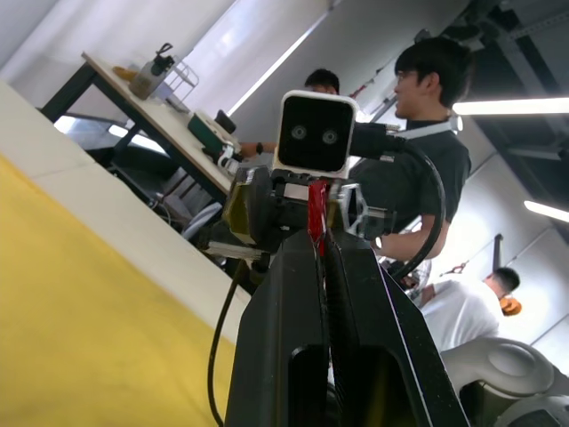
Can you tell me which is farther away, pixel (300, 104) or pixel (423, 124)? Reply in plain English.
=> As for pixel (300, 104) and pixel (423, 124), the farther away is pixel (423, 124).
Depth to pixel (356, 258), please. Reply in plain English.
=> The distance between the lens and pixel (356, 258) is 0.076 m.
I need to know: is pixel (316, 163) nearer the camera than pixel (24, 191) is?
=> yes
How far does pixel (96, 75) lie from the point of view of this shot? Reply in plain English.
=> From the lens, pixel (96, 75) is about 1.132 m away.
